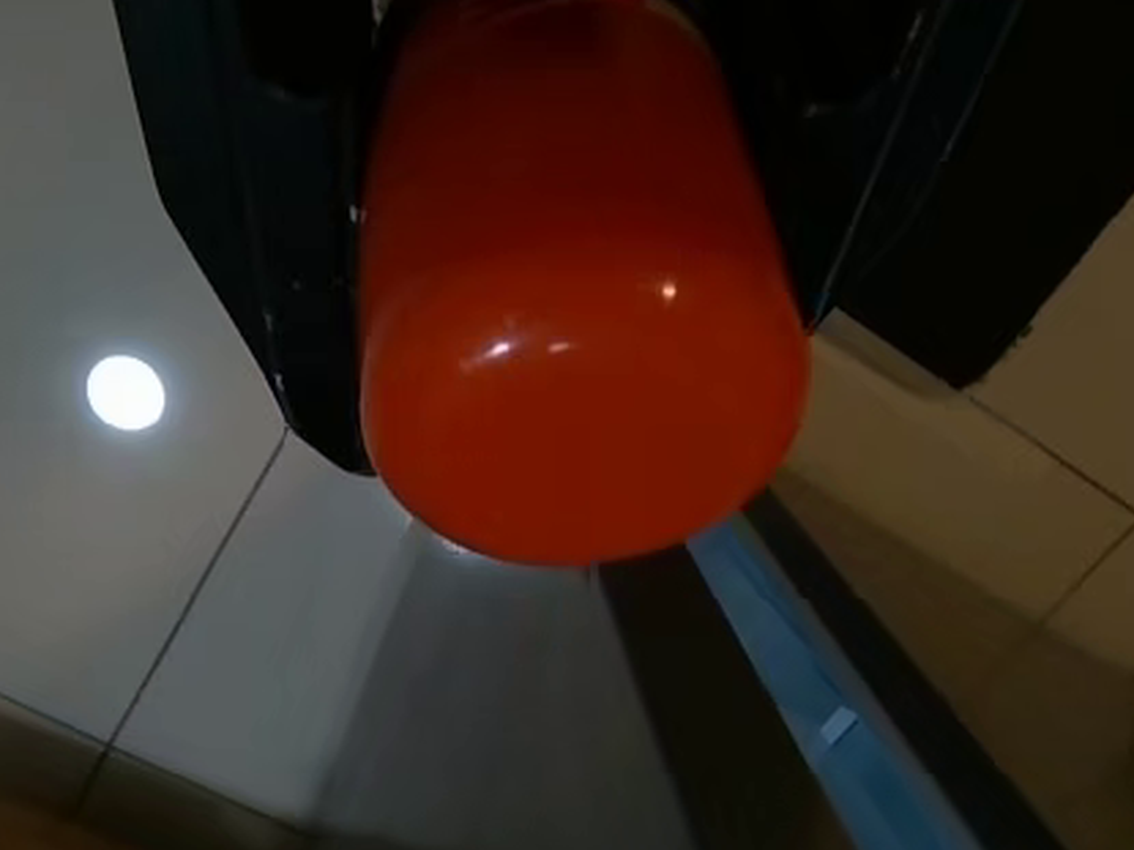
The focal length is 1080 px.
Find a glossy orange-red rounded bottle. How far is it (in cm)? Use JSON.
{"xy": [580, 258], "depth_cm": 5.7}
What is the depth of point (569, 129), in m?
0.060
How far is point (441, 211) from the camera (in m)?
0.062
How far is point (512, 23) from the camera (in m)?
0.064
